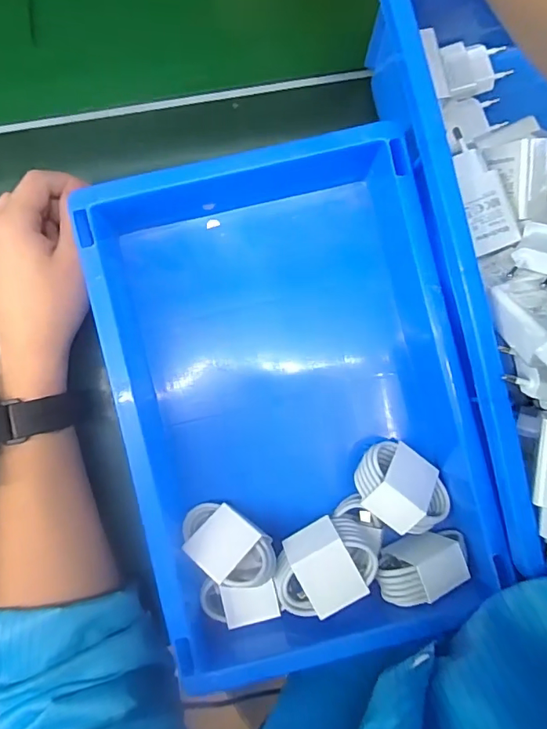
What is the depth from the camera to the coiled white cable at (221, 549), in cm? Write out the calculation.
Opposite edges: (186, 515), (268, 580)
True span parallel to the image plane ≈ 6.8 cm
Span in the image = √((268 − 186)² + (580 − 515)²) = 105 px
Focal length ≈ 480 px
Distance from the camera = focal length × true span ÷ span in the image = 480 × 6.8 ÷ 105 = 31.1 cm
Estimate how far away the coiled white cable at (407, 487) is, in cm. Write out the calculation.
Opposite edges: (364, 453), (445, 519)
True span parallel to the image plane ≈ 7.1 cm
Span in the image = √((445 − 364)² + (519 − 453)²) = 104 px
Distance from the camera = focal length × true span ÷ span in the image = 480 × 7.1 ÷ 104 = 32.8 cm
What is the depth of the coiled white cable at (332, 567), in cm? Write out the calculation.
Opposite edges: (326, 515), (326, 618)
True span parallel to the image plane ≈ 6.6 cm
Span in the image = 618 − 515 = 103 px
Distance from the camera = focal length × true span ÷ span in the image = 480 × 6.6 ÷ 103 = 30.8 cm
